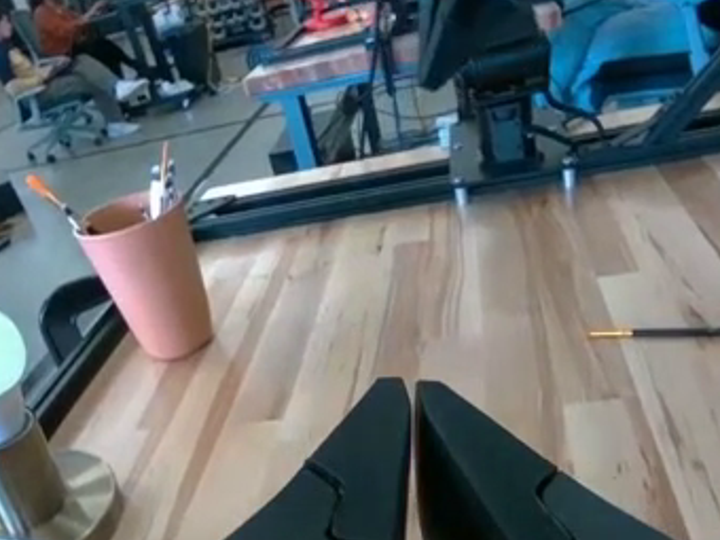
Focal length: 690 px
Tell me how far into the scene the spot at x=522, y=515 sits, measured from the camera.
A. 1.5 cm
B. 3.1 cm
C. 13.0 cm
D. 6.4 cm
D
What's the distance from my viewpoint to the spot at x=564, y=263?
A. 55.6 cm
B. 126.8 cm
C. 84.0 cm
A
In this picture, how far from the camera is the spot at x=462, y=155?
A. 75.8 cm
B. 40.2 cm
A
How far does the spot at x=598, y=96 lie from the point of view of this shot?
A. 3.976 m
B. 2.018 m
B
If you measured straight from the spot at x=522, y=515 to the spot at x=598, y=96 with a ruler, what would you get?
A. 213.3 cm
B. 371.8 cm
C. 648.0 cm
A
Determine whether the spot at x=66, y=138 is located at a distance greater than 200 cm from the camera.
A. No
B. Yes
B
